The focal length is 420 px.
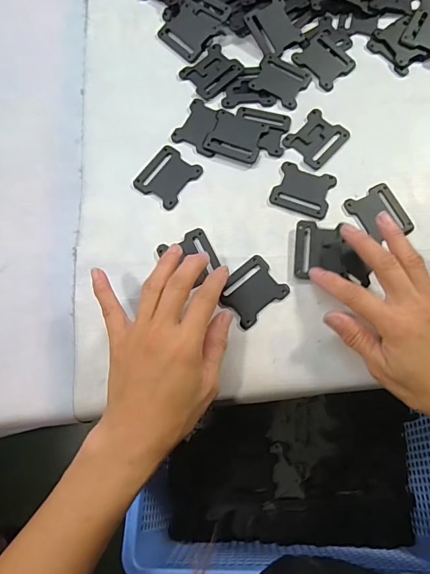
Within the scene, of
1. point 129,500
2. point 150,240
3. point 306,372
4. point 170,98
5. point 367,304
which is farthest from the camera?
point 170,98

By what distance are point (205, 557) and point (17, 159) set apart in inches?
16.07

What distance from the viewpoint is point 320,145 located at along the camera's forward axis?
0.38 m

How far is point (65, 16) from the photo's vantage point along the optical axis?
0.44 meters

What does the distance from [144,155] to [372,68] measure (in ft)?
0.78

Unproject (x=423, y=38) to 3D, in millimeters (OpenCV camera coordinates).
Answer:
(207, -246, 402)

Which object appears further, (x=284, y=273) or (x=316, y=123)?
(x=316, y=123)

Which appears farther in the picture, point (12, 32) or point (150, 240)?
point (12, 32)

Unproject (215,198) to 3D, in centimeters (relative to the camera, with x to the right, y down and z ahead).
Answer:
(0.1, -7.9, 37.2)

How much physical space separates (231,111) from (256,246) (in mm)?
138

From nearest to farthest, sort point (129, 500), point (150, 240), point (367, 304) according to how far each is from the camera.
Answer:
point (129, 500) → point (367, 304) → point (150, 240)

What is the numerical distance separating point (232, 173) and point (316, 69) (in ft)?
0.46

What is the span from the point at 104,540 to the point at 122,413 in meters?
0.08

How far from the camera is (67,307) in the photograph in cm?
35.1

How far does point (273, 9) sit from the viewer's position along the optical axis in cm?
40.8

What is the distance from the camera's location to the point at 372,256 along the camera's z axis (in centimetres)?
30.9

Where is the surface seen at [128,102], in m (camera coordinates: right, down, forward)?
(-0.083, -0.177, 0.406)

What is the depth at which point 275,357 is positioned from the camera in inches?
13.09

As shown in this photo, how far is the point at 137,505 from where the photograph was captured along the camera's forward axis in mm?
380

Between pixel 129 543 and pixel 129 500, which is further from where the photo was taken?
pixel 129 543

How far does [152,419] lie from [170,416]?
0.01 meters

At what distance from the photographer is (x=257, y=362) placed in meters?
0.33

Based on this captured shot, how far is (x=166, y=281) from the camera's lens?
300 mm
